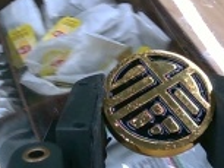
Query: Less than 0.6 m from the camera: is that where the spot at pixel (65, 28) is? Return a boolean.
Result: True
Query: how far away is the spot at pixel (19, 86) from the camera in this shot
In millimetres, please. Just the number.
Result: 229
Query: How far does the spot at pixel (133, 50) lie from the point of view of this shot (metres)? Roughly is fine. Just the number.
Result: 0.26
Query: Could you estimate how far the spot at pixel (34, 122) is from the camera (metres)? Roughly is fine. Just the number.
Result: 0.21
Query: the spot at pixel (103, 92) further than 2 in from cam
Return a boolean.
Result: True
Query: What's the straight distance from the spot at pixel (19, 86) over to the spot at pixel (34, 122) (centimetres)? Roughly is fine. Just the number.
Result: 3
